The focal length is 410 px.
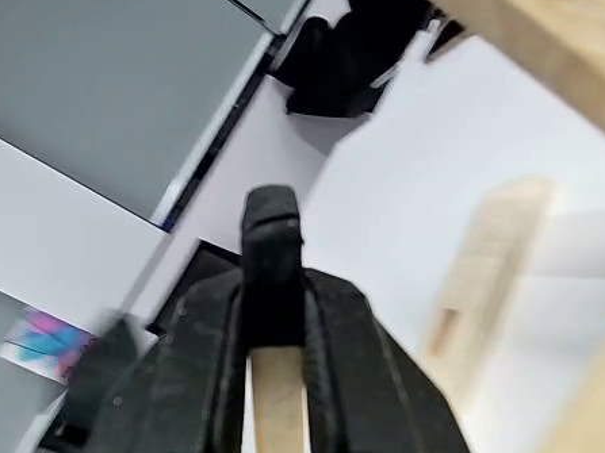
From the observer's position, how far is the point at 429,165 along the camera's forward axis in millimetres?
440

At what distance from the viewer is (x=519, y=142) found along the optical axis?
0.331 meters

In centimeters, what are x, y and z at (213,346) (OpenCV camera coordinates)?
(-1.5, 2.0, 6.5)

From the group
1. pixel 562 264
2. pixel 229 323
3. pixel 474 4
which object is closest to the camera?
pixel 229 323

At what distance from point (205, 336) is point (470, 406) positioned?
20.0 cm

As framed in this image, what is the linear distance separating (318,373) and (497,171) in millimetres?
310

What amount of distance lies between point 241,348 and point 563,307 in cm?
19.3

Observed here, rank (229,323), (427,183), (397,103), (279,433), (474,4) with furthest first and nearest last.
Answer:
1. (397,103)
2. (427,183)
3. (474,4)
4. (279,433)
5. (229,323)

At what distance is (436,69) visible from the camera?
0.598 meters

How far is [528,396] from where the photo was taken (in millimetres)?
198

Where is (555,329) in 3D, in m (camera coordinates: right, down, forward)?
(0.121, 0.050, 0.209)

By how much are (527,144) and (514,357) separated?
171 millimetres

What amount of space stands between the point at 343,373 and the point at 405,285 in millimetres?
293

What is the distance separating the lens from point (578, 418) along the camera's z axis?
0.505 feet

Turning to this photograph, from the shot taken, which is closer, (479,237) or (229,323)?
(229,323)

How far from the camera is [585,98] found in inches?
5.55

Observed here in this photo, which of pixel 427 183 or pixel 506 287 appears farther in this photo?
pixel 427 183

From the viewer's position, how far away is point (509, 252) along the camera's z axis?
0.857ft

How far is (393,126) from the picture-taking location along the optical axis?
24.40 inches

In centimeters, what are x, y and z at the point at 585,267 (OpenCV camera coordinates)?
(13.8, 2.1, 21.7)

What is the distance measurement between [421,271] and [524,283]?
0.324 ft

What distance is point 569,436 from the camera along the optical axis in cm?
15.2

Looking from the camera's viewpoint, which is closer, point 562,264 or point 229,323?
point 229,323
